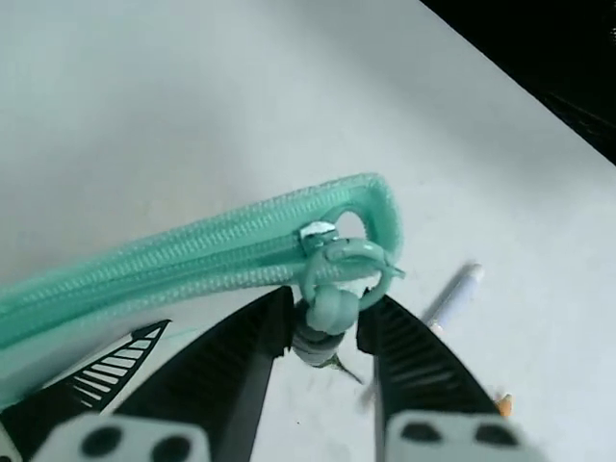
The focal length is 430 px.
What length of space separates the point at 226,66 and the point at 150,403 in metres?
0.320

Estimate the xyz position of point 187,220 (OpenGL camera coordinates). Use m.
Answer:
(-0.094, 0.008, -0.313)

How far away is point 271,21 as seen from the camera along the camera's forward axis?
37.2 centimetres

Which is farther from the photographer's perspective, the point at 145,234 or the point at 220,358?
the point at 145,234

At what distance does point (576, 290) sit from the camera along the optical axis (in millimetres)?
360

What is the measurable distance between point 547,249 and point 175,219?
0.983 ft

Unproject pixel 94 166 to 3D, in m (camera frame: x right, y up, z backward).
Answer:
(-0.159, 0.046, -0.311)

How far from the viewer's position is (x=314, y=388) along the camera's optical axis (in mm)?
300

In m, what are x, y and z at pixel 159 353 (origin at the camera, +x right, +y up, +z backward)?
(-0.104, -0.080, -0.286)

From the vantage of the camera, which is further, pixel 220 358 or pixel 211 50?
pixel 211 50

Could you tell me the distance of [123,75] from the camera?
0.333 meters

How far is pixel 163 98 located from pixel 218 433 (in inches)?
12.12

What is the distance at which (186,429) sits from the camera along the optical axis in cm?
7.6

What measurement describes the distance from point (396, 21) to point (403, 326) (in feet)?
1.185

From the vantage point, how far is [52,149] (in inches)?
12.15

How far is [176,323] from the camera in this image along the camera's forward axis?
0.936 feet

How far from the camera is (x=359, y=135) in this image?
362mm

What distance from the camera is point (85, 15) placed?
1.114ft

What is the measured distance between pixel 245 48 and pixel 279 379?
0.863ft

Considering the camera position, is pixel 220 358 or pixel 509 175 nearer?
pixel 220 358

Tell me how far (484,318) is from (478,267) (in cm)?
4.0
